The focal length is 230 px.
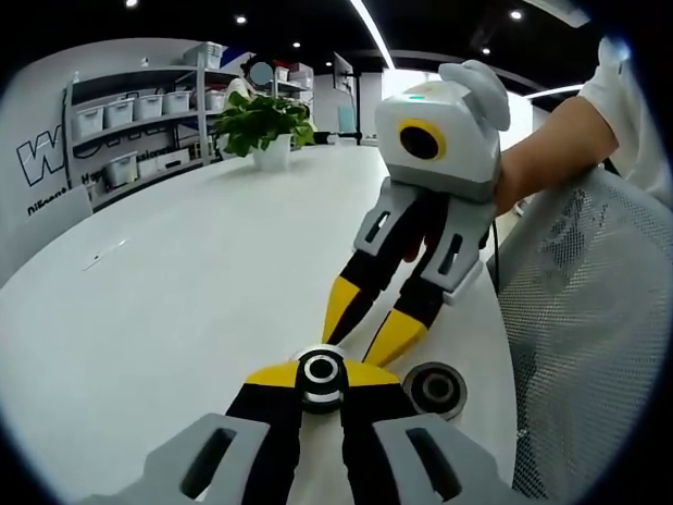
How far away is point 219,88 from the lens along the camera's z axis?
2264mm

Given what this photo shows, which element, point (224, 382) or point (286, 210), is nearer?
point (224, 382)

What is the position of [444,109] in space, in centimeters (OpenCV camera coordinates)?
(5.5, -7.3, 9.1)

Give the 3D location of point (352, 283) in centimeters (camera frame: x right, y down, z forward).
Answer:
(1.1, 2.0, 15.1)

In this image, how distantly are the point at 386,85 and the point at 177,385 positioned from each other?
5.963 metres

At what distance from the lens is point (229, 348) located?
0.150m

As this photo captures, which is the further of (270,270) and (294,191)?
(294,191)

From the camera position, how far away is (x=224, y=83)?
7.485ft

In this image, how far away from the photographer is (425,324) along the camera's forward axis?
116 millimetres

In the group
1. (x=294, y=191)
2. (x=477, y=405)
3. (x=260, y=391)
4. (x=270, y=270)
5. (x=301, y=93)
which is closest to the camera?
(x=260, y=391)

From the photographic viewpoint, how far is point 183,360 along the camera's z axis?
133mm

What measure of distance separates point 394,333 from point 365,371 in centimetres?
3.2

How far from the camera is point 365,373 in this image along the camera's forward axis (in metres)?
0.093

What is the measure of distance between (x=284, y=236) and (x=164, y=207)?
42.3 cm

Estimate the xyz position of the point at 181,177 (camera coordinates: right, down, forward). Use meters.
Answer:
(-0.721, -0.353, 0.854)

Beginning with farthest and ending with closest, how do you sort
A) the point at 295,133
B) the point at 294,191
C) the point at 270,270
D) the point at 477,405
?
the point at 295,133
the point at 294,191
the point at 270,270
the point at 477,405

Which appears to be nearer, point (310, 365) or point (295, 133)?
point (310, 365)

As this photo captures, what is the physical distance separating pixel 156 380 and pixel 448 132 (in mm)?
249

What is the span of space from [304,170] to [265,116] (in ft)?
0.767

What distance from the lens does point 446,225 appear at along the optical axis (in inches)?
5.21

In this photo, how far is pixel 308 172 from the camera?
0.702m

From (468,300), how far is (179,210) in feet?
1.848

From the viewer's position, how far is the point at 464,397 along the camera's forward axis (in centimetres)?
9.9
